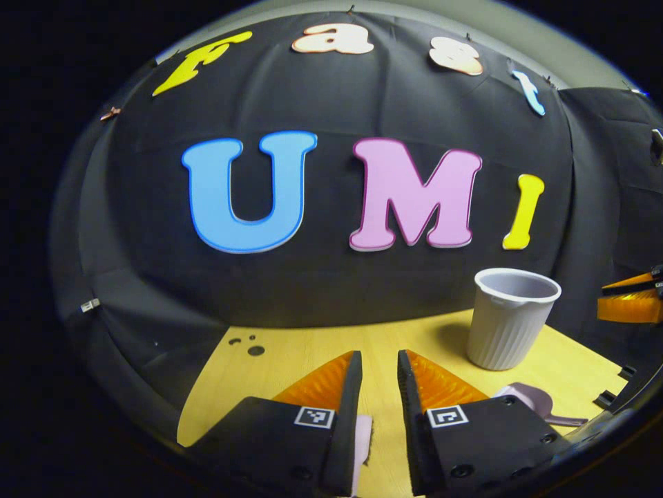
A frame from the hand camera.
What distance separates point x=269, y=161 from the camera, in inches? 18.7
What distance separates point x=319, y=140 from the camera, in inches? 18.4
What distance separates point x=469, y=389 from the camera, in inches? 2.8
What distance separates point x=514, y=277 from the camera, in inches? 18.0
